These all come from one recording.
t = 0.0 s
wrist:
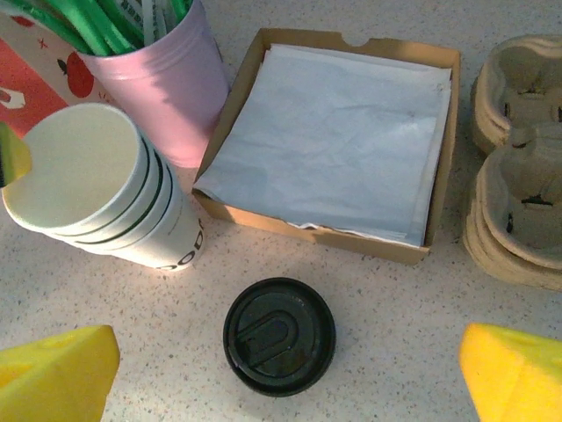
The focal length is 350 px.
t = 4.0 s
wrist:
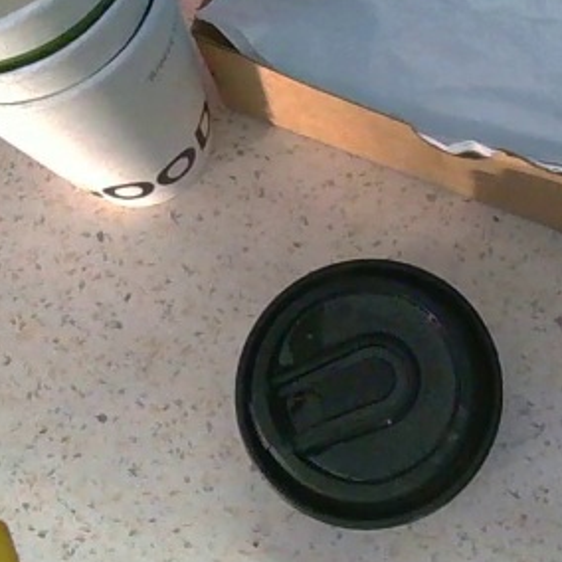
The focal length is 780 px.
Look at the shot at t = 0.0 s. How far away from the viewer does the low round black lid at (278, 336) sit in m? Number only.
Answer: 0.26
